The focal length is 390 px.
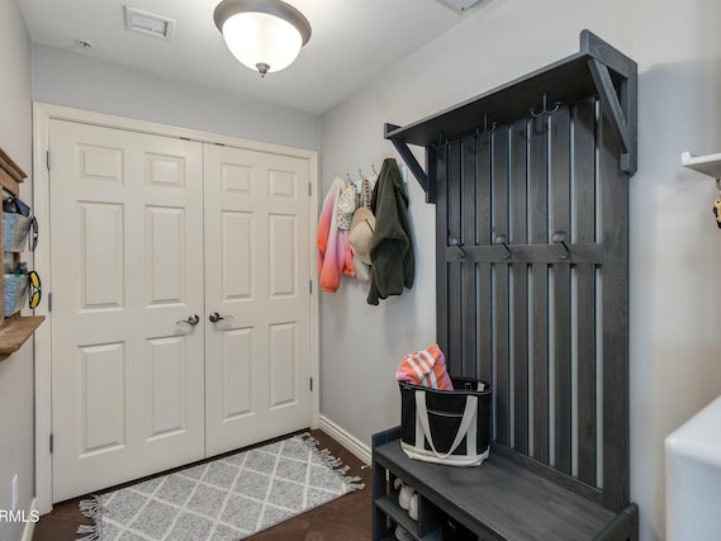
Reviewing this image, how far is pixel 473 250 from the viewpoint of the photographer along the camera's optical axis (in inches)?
66.2

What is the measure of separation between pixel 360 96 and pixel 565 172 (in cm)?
150

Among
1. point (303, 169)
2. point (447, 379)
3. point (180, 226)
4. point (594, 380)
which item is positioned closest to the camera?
point (594, 380)

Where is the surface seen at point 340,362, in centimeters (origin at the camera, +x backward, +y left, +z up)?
(-270, 14, -65)

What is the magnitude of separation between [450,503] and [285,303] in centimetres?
179

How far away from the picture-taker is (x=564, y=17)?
1411 millimetres

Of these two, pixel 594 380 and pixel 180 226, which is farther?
pixel 180 226

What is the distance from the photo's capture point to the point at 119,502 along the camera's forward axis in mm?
2023

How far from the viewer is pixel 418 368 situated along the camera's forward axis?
62.9 inches

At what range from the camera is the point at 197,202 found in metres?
2.40

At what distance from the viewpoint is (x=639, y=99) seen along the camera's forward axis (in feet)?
3.98

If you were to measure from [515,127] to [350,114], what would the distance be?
131 cm

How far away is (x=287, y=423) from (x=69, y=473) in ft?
4.18

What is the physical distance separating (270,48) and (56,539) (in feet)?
7.79

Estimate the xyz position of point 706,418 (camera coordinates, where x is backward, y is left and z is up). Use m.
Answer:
(-0.58, -0.51, -0.22)

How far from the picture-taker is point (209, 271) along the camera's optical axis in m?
2.46

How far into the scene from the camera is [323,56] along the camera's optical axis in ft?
6.79

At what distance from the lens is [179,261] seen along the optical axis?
236 centimetres

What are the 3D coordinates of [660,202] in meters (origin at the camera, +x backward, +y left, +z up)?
(-1.18, -0.90, 0.20)

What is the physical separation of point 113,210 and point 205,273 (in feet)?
2.00

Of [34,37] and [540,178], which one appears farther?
[34,37]

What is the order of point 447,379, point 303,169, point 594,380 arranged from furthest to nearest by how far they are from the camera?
point 303,169 > point 447,379 > point 594,380
